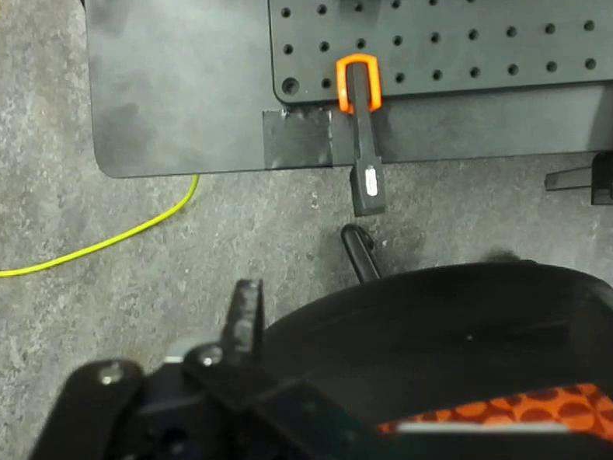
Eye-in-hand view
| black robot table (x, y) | (170,76) |
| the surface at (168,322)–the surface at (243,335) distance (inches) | 43.2 |
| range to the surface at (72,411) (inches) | 3.9 |
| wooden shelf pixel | not found |
